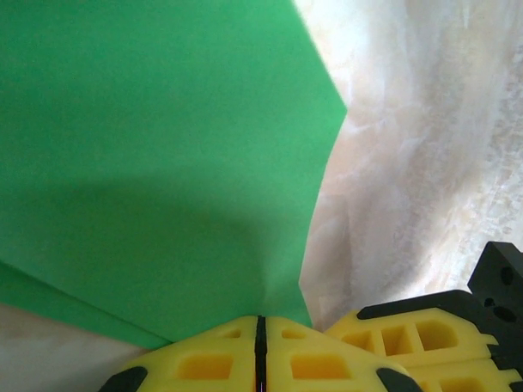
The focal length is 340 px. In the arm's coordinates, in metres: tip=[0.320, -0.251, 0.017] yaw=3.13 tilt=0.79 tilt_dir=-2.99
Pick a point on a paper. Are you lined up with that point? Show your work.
Paper: pixel (162, 154)
Where the gripper would land if lowered straight down: (256, 329)
Offset right in the picture ≈ -0.025 m
Offset up in the picture ≈ 0.052 m
Picture right, in the arm's axes = (cos(yaw), sin(yaw)) = (cos(3.13), sin(3.13)) = (-1.000, 0.012)
Picture up, in the arm's axes = (-sin(yaw), cos(yaw)) = (-0.012, -1.000)
Move = offset right · picture right + offset up · picture up = -0.025 · (-1.000, 0.012) + 0.052 · (-0.012, -1.000) = (0.024, -0.052) m
New position = tip + move = (0.320, -0.251) + (0.024, -0.052) = (0.344, -0.303) m
Distance to move = √(0.024² + (-0.052)²) = 0.057 m
Lined up (within 0.02 m)? 0.057 ≥ 0.02, so no
